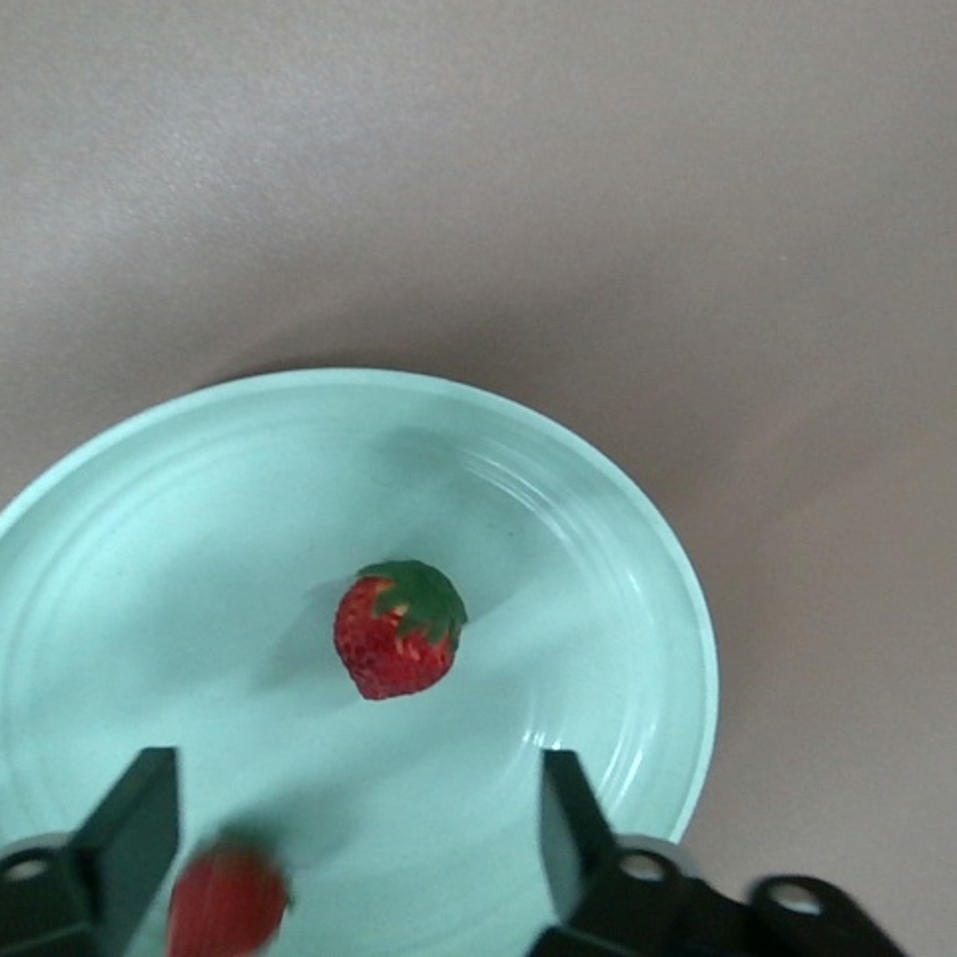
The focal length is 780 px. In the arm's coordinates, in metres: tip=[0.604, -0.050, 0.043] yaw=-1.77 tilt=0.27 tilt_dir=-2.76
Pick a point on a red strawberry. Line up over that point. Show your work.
Red strawberry: pixel (399, 617)
Going straight down, the gripper lands at: (344, 665)
Gap right in the image ≈ 0.012 m
Gap up in the image ≈ 0.025 m
Image right, in the arm's axes = (cos(yaw), sin(yaw)) = (cos(-1.77), sin(-1.77)) = (-0.198, -0.980)
Image up, in the arm's axes = (-sin(yaw), cos(yaw)) = (0.980, -0.198)
Move = gap right · image right + gap up · image up = 0.012 · (-0.198, -0.980) + 0.025 · (0.980, -0.198) = (0.022, -0.017) m
Target = tip + move = (0.604, -0.050) + (0.022, -0.017) = (0.626, -0.067) m
Distance to move = √(0.022² + (-0.017)²) = 0.028 m
Already lined up (within 0.02 m)? 0.028 ≥ 0.02, so no
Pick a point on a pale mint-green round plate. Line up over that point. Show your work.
Pale mint-green round plate: pixel (144, 603)
Going straight down, the gripper lands at: (344, 665)
Gap right in the image ≈ -0.049 m
Gap up in the image ≈ 0.023 m
Image right, in the arm's axes = (cos(yaw), sin(yaw)) = (cos(-1.77), sin(-1.77)) = (-0.198, -0.980)
Image up, in the arm's axes = (-sin(yaw), cos(yaw)) = (0.980, -0.198)
Move = gap right · image right + gap up · image up = -0.049 · (-0.198, -0.980) + 0.023 · (0.980, -0.198) = (0.032, 0.043) m
Target = tip + move = (0.604, -0.050) + (0.032, 0.043) = (0.636, -0.007) m
Distance to move = √(0.032² + 0.043²) = 0.054 m
Already lined up (within 0.02 m)? 0.054 ≥ 0.02, so no
